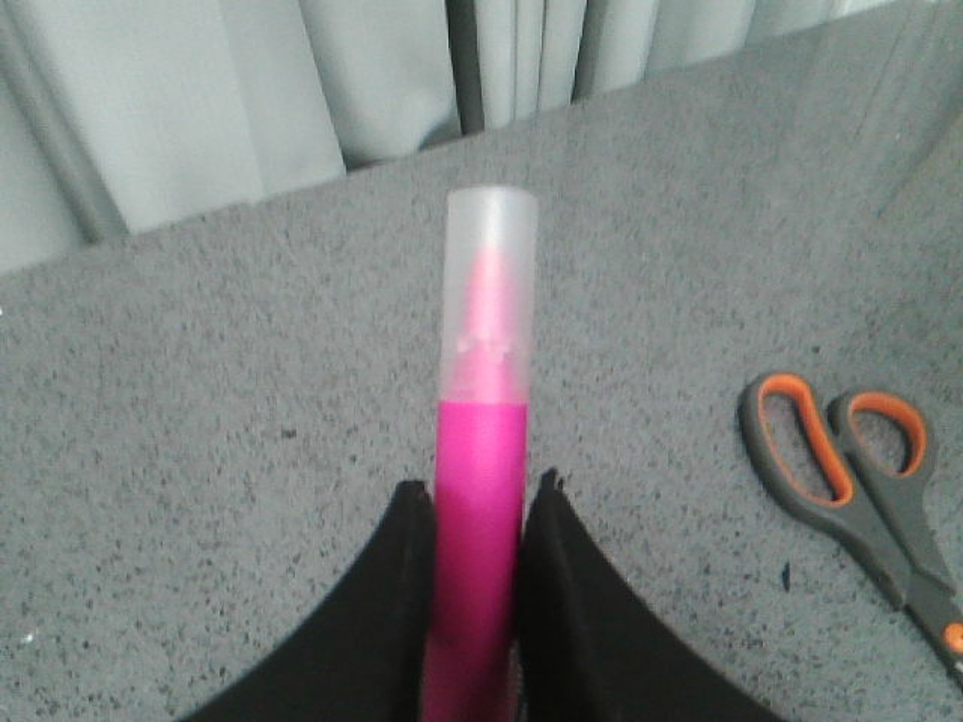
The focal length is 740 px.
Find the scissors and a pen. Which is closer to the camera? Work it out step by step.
Scissors: at (874, 515), depth ≈ 28.3 cm
Pen: at (489, 236), depth ≈ 10.6 cm
Comparison: 10.6 < 28.3
Closer: pen
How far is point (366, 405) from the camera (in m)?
0.32
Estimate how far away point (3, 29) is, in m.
0.32
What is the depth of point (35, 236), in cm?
36.3
